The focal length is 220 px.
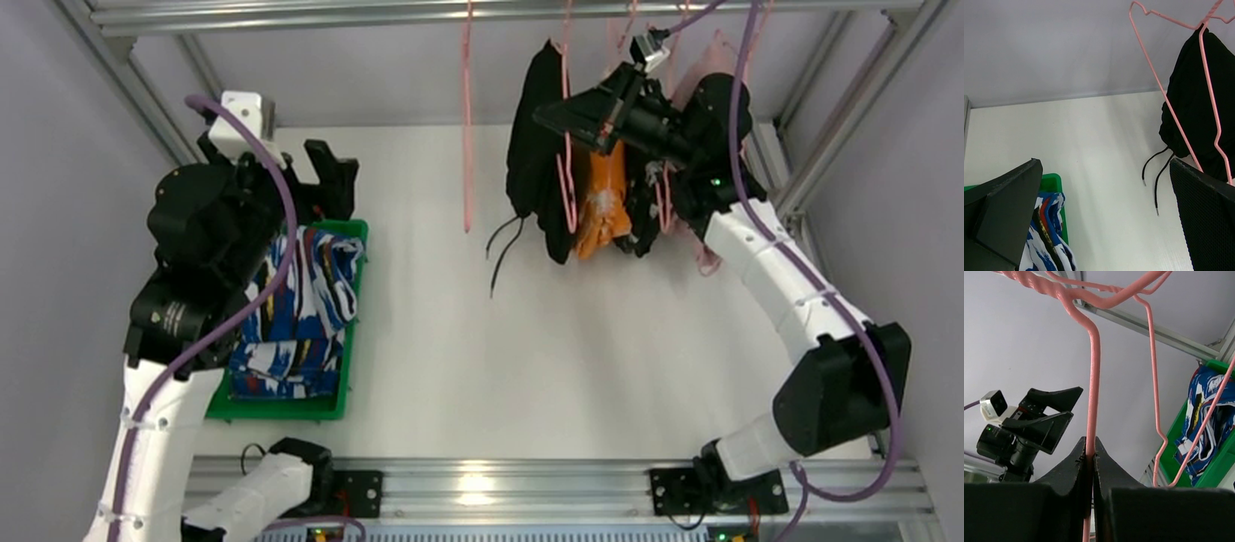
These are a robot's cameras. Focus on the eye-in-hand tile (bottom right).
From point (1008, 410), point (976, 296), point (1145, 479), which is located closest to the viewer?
point (1008, 410)

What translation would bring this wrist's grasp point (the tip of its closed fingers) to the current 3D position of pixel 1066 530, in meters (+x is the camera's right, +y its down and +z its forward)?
(-0.001, 0.008, -0.098)

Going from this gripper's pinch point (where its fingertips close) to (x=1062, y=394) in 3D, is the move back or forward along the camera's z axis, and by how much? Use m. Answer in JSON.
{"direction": "forward", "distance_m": 0.302}

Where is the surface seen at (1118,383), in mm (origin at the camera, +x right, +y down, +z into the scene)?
(64, -80, 777)

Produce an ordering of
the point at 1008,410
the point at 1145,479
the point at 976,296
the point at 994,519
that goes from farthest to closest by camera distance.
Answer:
the point at 1145,479 → the point at 976,296 → the point at 1008,410 → the point at 994,519

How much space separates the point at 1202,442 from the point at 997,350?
672 mm

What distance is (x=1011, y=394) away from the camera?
788 mm

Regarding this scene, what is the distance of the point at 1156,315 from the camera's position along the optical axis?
71.2 cm

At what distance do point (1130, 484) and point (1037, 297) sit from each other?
0.727m

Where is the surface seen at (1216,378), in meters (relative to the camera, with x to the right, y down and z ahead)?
(0.311, -0.076, 0.591)

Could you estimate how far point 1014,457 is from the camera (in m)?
0.465

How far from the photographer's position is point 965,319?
68.4 centimetres

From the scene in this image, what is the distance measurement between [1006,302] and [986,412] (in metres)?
0.436

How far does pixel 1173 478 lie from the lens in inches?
26.26

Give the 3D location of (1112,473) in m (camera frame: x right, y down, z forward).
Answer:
(0.005, 0.026, 0.085)

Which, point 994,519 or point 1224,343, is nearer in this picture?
point 994,519

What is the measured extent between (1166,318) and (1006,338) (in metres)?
0.524

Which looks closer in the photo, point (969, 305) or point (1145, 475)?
point (969, 305)

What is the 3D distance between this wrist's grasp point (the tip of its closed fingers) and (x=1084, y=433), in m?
0.707

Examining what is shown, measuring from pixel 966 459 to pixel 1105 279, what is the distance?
2.728 feet

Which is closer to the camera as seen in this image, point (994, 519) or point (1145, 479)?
point (994, 519)

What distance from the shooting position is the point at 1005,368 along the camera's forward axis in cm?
75.2

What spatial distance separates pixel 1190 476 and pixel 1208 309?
0.529 meters

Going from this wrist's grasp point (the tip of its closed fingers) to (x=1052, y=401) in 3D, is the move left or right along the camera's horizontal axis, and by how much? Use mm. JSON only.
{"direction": "left", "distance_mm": 92}

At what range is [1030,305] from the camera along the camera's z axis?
0.680 metres

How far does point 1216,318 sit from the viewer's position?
0.729 m

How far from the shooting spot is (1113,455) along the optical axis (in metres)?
0.895
